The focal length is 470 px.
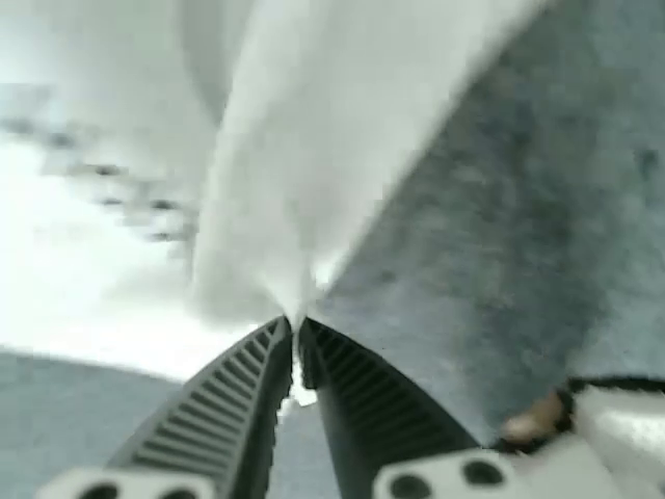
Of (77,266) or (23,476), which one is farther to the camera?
(23,476)

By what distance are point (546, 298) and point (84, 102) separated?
0.551 feet

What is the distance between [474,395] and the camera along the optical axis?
0.657ft

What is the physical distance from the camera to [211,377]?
100 millimetres

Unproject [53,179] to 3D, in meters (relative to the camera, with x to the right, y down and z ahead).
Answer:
(-0.075, -0.020, 0.128)

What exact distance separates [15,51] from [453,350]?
16.8 cm

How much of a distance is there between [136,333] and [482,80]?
13.1 cm

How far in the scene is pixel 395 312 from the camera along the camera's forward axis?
170 millimetres

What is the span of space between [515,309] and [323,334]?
0.094m

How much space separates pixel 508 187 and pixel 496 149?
1.5 cm

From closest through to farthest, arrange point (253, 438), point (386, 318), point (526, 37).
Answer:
point (253, 438) → point (526, 37) → point (386, 318)

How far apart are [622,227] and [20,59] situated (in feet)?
0.631

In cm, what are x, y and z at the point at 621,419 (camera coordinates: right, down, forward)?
(12.7, 7.3, 20.6)

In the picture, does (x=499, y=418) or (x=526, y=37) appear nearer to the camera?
(x=526, y=37)

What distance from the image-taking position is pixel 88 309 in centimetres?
15.0

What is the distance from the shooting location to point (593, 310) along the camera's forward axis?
19.1 cm

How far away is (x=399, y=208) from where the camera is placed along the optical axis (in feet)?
0.487

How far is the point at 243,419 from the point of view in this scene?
0.292 ft

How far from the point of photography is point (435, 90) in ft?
0.416

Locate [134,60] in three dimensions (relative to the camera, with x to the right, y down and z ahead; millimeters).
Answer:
(-48, -47, 115)

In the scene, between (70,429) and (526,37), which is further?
(70,429)

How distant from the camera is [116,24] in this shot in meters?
0.110

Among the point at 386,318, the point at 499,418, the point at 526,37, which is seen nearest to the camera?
the point at 526,37
